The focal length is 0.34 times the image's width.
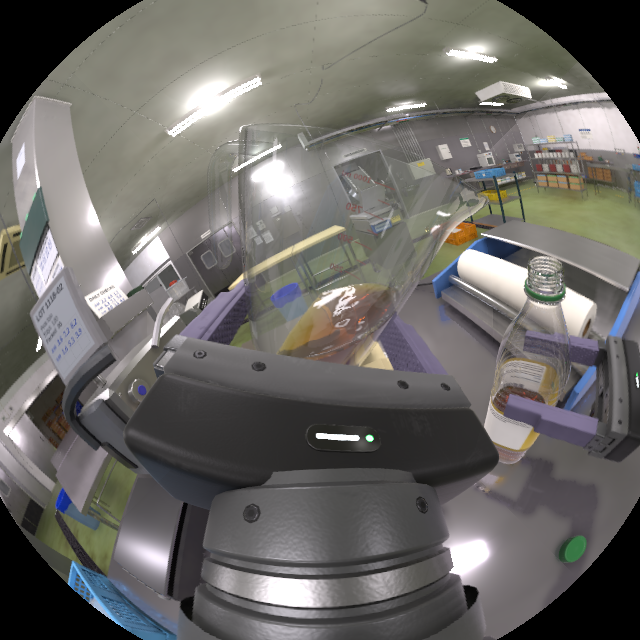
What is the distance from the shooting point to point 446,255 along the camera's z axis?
255.8cm

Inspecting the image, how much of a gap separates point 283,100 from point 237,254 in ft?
13.524

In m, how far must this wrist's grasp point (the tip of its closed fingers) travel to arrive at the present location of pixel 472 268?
0.432

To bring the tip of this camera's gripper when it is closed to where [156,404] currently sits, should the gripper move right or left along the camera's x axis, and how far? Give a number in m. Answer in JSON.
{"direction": "left", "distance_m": 0.039}

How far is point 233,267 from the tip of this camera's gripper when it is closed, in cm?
615.0

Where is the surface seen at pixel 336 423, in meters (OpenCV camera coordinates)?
(0.004, 0.027, 0.053)

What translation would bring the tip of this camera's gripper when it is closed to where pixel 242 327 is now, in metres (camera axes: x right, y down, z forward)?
(-1.403, 0.150, 3.645)

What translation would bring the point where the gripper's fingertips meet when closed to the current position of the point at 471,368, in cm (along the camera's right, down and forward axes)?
(29.4, 10.7, 16.3)

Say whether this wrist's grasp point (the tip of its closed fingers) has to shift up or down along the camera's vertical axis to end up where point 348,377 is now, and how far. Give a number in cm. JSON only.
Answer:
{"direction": "down", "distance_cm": 3.3}

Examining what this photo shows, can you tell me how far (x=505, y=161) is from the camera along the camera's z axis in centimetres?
394.9

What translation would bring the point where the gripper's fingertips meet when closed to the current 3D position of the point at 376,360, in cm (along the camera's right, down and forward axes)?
(7.9, 6.8, 10.3)

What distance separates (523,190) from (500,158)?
6.355 feet

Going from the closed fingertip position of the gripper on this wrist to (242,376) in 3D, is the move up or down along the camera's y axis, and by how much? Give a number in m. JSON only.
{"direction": "down", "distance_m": 0.031}

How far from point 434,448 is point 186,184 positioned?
501.5 cm

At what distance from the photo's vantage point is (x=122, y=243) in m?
3.419

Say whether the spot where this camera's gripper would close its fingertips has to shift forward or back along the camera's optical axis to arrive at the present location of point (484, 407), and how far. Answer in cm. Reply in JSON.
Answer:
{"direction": "forward", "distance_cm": 8.8}

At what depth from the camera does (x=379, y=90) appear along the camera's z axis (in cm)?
240.8

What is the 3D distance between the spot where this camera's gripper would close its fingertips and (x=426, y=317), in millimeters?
456

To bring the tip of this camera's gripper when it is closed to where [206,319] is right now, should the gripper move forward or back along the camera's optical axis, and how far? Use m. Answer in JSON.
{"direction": "back", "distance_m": 0.082}

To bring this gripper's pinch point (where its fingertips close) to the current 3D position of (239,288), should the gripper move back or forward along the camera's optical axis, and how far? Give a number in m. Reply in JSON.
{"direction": "back", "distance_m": 0.036}
